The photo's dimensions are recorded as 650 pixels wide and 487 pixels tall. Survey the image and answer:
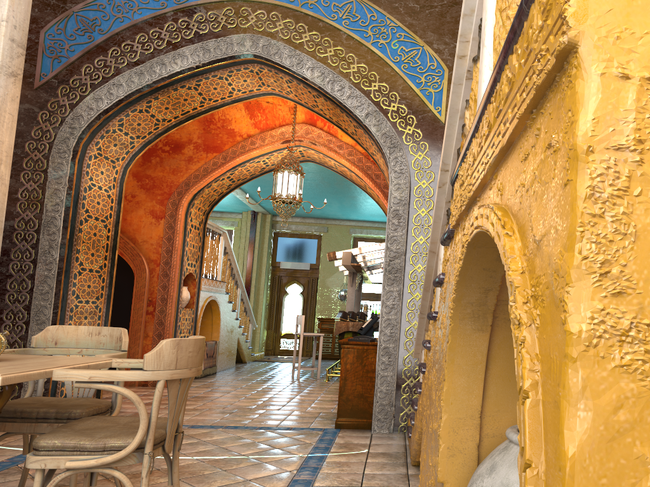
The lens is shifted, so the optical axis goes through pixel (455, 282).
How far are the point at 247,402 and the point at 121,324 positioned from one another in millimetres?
3714

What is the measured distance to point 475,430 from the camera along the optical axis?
7.18ft

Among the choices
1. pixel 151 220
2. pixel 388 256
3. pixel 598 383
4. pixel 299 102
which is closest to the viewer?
pixel 598 383

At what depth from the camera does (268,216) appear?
16.8 m

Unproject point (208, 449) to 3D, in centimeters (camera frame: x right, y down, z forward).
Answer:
(-234, 160, 519)

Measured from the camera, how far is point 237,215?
55.7ft

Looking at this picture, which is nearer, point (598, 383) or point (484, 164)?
point (598, 383)

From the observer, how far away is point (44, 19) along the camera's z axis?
627 centimetres

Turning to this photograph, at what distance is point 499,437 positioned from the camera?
2220mm

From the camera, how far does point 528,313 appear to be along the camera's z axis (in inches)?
36.9

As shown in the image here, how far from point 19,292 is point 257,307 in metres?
10.6

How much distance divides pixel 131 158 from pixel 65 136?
114cm

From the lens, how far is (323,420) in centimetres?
690

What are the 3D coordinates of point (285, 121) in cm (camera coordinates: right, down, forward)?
(-302, -282, 948)

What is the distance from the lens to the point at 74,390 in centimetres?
390

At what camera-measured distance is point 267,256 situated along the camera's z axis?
16790 millimetres

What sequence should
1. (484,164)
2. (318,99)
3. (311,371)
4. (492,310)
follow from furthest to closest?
(311,371)
(318,99)
(492,310)
(484,164)

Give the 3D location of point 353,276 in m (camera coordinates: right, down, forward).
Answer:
(-2.29, -0.12, 12.10)

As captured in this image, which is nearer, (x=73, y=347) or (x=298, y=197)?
(x=73, y=347)

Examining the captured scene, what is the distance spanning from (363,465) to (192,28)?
5479 mm

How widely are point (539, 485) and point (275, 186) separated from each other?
27.8ft

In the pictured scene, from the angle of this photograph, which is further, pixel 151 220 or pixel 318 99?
pixel 151 220

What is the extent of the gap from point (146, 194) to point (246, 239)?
723 cm
